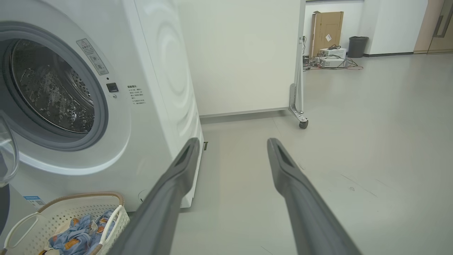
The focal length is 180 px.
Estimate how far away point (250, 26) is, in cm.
88.1
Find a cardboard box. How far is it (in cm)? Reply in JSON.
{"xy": [327, 20], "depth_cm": 257.2}
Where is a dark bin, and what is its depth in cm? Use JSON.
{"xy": [357, 41], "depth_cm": 248.7}
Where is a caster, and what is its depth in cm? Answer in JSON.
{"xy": [302, 124], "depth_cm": 99.9}
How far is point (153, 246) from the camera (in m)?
0.051
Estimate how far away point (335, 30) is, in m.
2.634
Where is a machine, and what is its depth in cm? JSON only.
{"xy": [99, 112], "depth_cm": 42.4}
